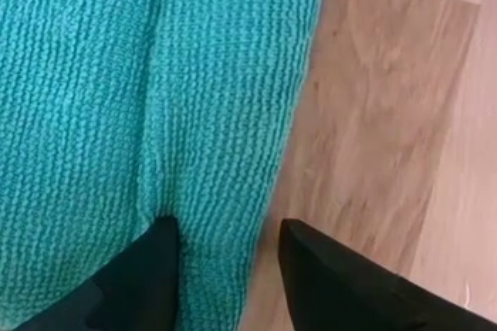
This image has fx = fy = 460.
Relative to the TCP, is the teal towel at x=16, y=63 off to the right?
no
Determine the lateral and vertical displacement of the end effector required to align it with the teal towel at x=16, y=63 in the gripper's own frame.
left: 0.048 meters / up: 0.040 meters
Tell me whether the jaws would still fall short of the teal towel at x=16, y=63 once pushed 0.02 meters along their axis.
no
